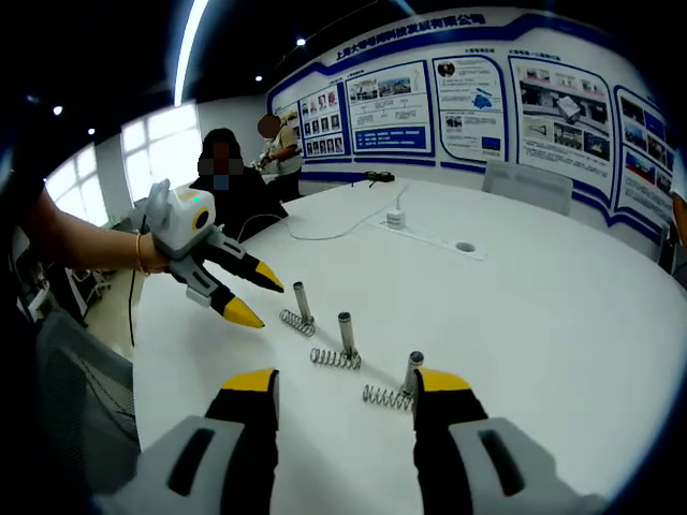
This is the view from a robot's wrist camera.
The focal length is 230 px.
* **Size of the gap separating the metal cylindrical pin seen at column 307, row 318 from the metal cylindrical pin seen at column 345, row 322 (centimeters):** 6.5 cm
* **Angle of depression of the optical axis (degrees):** 28°
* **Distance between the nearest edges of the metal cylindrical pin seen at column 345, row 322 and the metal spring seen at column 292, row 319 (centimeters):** 5.4 cm
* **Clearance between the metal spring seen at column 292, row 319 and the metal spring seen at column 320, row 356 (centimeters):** 2.6 cm
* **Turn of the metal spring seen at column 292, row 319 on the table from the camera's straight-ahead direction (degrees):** 49°
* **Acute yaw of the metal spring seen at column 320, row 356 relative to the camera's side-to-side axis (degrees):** 17°
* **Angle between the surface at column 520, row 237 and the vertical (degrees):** 90°
